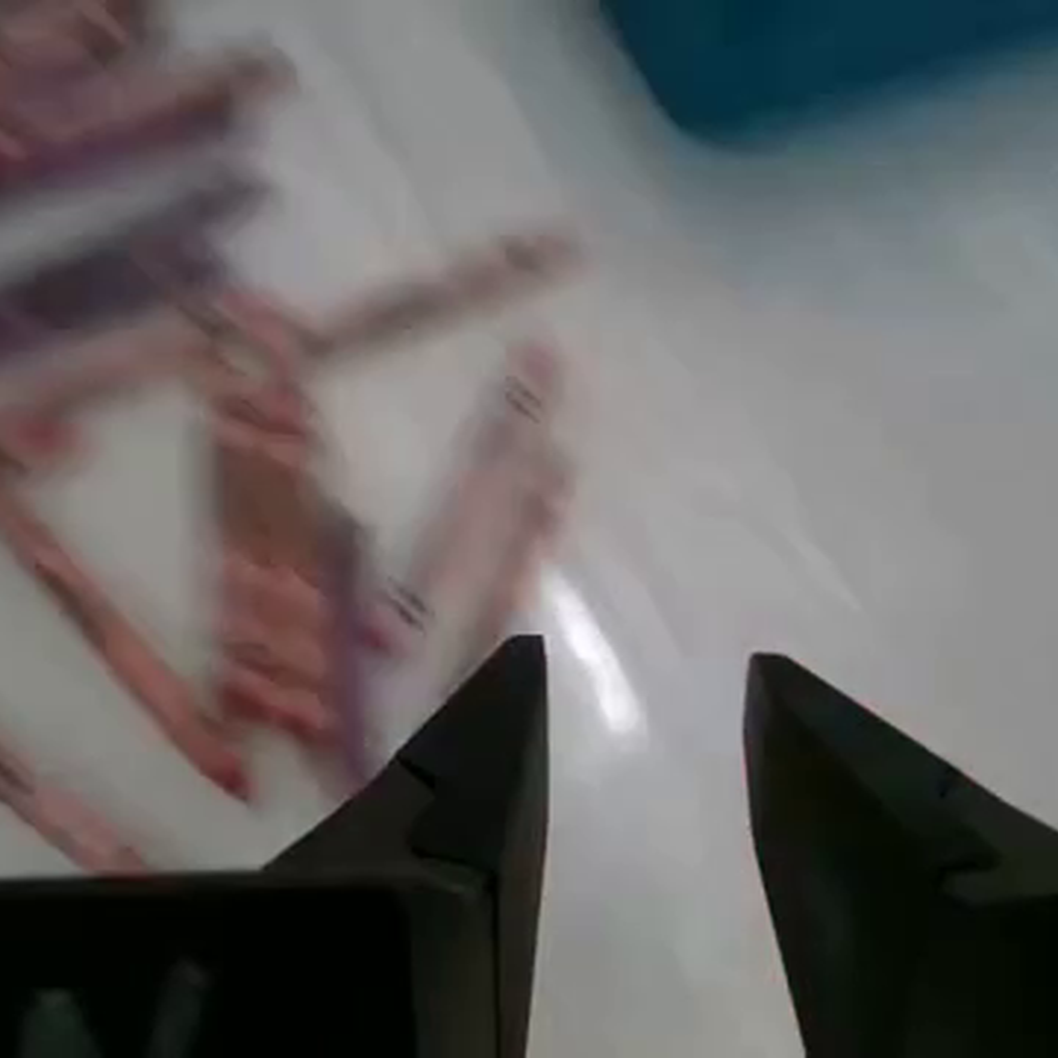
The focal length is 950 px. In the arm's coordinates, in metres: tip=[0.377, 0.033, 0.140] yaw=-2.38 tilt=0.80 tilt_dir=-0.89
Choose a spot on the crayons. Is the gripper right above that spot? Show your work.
Crayons: pixel (277, 524)
Spot straight below the gripper: (571, 831)
Offset right in the picture ≈ -0.072 m
Offset up in the picture ≈ 0.071 m
Picture right, in the arm's axes = (cos(yaw), sin(yaw)) = (cos(-2.38), sin(-2.38)) = (-0.724, -0.690)
Picture up, in the arm's axes = (-sin(yaw), cos(yaw)) = (0.690, -0.724)
Move = offset right × picture right + offset up × picture up = -0.072 × (-0.724, -0.690) + 0.071 × (0.690, -0.724) = (0.101, -0.002) m
Target = tip + move = (0.377, 0.033) + (0.101, -0.002) = (0.478, 0.031) m
Length of the move = √(0.101² + (-0.002)²) = 0.101 m
Lined up (within 0.02 m)? 0.101 ≥ 0.02, so no
